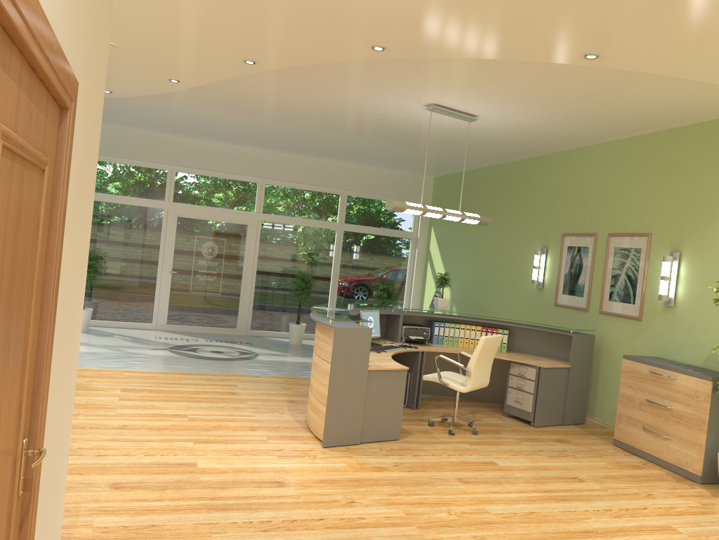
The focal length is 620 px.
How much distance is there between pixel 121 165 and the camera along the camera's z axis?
434 inches

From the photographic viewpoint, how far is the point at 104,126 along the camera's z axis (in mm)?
10774

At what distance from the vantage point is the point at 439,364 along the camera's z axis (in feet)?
26.9

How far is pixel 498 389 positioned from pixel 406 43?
193 inches

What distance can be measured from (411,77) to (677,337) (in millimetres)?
3893

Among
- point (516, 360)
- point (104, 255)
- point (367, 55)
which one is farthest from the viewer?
point (104, 255)

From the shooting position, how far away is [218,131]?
10.1 meters

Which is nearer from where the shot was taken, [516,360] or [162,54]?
[162,54]

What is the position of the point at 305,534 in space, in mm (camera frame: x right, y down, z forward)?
(-327, 1603, 3787)

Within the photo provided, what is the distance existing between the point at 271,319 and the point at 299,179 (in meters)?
2.74

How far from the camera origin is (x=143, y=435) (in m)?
5.31

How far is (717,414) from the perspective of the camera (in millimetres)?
5632

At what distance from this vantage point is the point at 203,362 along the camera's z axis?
8793 millimetres

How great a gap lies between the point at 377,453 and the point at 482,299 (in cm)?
546

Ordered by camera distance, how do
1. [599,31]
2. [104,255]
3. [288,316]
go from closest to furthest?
[599,31] → [104,255] → [288,316]

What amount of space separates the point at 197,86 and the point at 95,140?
5.07m

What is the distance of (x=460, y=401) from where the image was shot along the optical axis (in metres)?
8.06

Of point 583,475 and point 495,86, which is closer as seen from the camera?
point 583,475

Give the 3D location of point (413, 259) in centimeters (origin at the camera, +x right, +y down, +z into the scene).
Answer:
(112, -21, 1285)

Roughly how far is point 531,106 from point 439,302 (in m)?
2.69

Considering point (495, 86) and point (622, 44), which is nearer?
point (622, 44)

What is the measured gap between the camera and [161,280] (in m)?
11.3

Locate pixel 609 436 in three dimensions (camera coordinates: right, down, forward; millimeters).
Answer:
(2829, 1876, 7036)
